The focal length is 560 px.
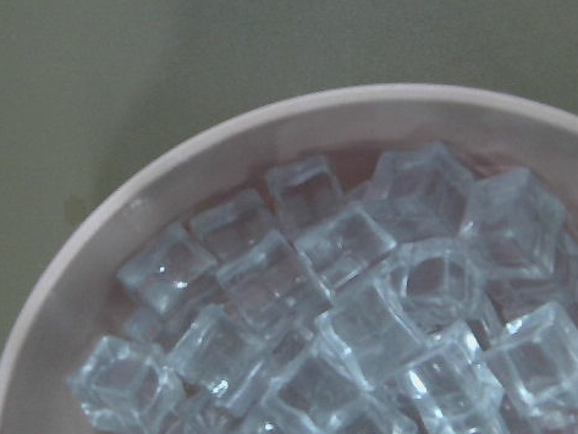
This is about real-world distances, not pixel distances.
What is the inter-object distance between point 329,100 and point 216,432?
0.355 ft

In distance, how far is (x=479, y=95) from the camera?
4.82 inches

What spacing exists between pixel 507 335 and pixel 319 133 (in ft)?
0.276

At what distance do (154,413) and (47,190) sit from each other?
0.348 feet

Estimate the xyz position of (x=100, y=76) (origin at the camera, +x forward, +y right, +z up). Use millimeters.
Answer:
(223, -75, 56)

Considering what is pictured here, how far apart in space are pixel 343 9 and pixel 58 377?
16.3 cm

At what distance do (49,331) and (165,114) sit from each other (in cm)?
10.7

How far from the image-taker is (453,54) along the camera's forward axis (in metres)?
0.218

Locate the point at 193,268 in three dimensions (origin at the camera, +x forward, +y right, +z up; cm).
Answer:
(17.0, -2.9, -1.5)

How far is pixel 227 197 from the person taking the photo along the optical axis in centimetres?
17.3

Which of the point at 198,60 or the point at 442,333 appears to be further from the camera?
the point at 198,60

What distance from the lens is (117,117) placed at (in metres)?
0.224

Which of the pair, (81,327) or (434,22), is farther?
(434,22)

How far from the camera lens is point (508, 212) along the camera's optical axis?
6.34 inches

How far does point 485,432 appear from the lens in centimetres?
17.1

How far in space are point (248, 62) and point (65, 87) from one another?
0.243 ft

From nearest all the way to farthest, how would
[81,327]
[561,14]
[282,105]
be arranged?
[282,105]
[81,327]
[561,14]

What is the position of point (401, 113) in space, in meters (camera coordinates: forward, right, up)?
(0.134, 0.026, 0.025)

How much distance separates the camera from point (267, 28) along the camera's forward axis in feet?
0.718

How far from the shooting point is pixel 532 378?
0.561 feet

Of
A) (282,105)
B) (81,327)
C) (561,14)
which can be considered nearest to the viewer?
(282,105)

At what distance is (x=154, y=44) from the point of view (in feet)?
0.724

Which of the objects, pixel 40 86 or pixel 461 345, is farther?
pixel 40 86
